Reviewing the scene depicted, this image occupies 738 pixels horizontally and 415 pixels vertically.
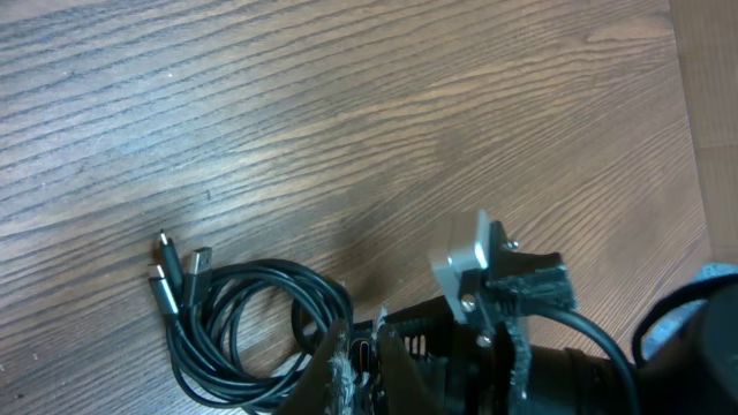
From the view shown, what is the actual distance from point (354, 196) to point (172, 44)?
15.4cm

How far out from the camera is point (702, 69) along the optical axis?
1.925ft

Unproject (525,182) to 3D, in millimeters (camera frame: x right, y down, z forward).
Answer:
(164, -27, 395)

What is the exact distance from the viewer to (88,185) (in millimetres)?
202

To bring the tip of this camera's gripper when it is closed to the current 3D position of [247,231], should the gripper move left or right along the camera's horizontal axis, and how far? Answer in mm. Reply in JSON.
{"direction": "left", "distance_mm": 80}

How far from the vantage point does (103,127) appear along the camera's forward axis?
0.206 meters

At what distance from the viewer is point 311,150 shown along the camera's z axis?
10.64 inches

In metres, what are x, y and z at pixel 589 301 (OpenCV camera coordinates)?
(0.271, 0.115, 0.458)

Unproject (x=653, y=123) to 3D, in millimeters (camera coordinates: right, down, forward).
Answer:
(420, -125, 550)

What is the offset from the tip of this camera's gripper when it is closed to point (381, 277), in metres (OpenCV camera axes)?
(0.010, 0.022, 0.206)

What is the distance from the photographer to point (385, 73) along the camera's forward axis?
30.4 centimetres

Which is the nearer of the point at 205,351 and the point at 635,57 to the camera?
the point at 205,351

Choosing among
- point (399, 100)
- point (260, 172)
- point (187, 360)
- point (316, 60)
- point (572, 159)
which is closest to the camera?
point (187, 360)

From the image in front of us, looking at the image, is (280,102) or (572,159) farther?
(572,159)

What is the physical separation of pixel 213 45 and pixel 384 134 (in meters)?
0.136

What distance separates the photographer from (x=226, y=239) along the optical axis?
24.0cm

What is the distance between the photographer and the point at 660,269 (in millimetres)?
558

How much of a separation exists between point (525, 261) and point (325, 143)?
0.172m

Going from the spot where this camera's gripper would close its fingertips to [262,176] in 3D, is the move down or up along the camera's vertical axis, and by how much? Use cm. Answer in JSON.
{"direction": "up", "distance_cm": 5.5}

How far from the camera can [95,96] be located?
204 millimetres

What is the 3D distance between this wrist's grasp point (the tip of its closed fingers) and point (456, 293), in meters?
0.080

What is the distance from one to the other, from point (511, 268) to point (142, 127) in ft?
0.696

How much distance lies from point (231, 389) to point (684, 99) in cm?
76.8

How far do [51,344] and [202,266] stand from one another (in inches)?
3.21

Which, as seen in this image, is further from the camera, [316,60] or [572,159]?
[572,159]

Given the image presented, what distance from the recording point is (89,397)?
0.202 meters

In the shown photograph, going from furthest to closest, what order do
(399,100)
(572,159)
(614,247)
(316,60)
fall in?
(614,247) → (572,159) → (399,100) → (316,60)
